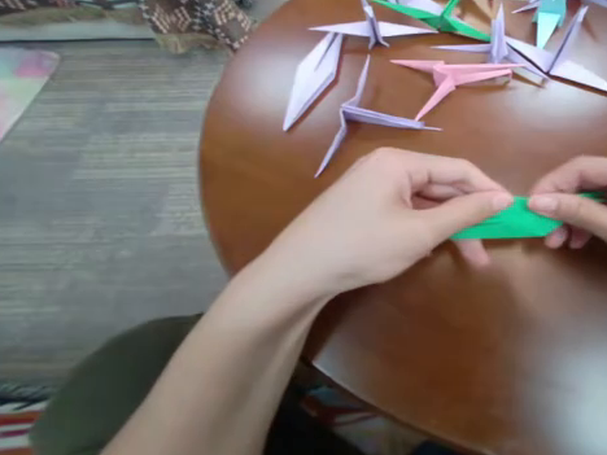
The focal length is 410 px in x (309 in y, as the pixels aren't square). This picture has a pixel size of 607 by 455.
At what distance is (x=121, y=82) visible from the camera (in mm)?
1256

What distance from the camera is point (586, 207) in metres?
0.179

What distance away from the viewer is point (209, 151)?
34.0cm

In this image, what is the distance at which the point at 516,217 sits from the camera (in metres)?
0.200

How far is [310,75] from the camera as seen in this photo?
12.72 inches

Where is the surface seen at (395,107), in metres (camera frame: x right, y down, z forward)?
(0.075, -0.136, 0.338)

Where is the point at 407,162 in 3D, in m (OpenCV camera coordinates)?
(0.047, -0.039, 0.192)

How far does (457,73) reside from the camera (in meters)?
0.271

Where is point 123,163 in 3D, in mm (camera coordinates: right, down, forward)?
(-417, -214, 1142)

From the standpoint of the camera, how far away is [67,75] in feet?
4.424

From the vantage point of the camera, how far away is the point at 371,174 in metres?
0.192

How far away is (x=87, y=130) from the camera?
120.2 cm

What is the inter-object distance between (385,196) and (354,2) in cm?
33.5
